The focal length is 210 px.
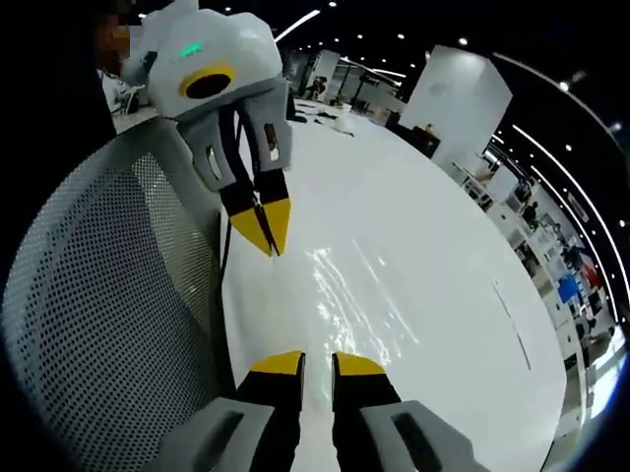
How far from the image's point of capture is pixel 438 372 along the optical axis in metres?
0.203

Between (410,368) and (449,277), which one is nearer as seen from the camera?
(410,368)

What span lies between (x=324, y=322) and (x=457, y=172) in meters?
2.648

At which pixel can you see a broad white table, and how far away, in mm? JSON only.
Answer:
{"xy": [413, 256], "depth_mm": 348}

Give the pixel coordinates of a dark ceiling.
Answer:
[413,25]

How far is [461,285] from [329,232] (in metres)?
0.290

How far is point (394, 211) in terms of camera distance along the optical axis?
17.05 inches

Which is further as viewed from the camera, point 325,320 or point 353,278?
point 353,278

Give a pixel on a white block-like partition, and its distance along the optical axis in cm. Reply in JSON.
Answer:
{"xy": [457, 97], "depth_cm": 152.6}

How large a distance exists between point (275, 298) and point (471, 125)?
2.808m

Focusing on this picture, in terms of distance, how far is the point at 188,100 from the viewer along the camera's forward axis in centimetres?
8.1

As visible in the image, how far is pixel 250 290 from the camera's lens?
0.701 feet

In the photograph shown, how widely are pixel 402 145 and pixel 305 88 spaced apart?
445.6 cm

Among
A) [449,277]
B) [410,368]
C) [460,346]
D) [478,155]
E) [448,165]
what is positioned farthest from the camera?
[448,165]

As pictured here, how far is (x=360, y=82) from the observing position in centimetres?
406.6

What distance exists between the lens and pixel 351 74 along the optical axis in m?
4.046

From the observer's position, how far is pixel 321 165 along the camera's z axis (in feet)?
1.557

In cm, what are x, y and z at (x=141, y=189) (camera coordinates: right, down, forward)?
(-14.9, -5.2, 12.5)

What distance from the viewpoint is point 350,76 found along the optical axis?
13.423 ft

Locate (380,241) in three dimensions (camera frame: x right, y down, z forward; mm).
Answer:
(110, -14, 342)
